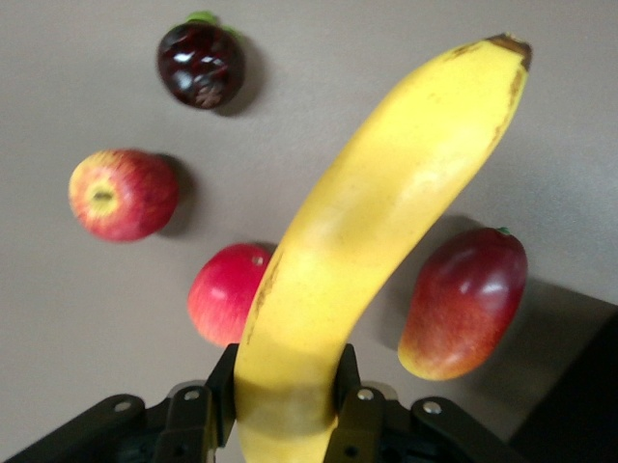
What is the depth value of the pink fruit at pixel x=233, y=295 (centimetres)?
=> 25.8 cm
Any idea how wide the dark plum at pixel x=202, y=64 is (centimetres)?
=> 5.9 cm
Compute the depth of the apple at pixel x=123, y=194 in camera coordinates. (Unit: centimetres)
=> 27.0 cm
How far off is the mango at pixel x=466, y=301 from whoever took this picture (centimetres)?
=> 23.6 cm
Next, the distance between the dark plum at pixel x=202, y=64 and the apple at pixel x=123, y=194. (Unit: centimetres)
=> 10.8 cm
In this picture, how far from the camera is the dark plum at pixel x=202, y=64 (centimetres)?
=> 24.9 cm
